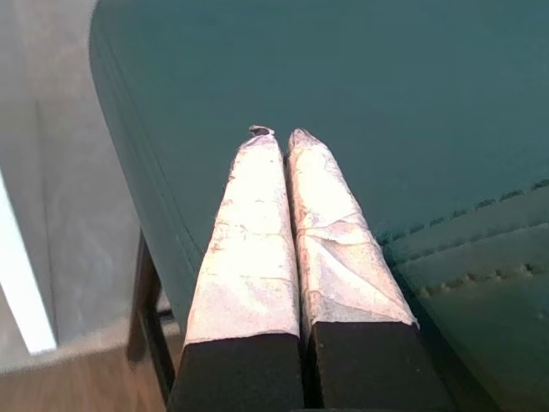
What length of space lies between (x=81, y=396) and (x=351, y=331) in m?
0.826

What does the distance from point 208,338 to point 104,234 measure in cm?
96.0

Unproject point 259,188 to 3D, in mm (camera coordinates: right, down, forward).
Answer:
(-3, -4, 109)

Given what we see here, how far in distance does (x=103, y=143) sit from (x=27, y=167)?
343mm

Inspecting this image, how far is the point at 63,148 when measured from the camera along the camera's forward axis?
1116 millimetres

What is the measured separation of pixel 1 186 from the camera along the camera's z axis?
565 mm

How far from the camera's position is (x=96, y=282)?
0.921 metres

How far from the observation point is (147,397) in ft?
2.681

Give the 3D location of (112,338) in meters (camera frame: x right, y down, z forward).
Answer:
(-0.263, 0.213, 0.863)

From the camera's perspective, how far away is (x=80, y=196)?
103.8 cm

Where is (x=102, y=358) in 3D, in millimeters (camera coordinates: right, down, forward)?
(-272, 240, 843)

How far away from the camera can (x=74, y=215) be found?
100.5 cm

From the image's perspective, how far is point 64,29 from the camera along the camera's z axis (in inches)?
55.22

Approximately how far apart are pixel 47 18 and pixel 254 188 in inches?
60.53

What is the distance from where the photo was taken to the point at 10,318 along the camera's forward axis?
2.818 ft

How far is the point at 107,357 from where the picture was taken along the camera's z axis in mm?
846
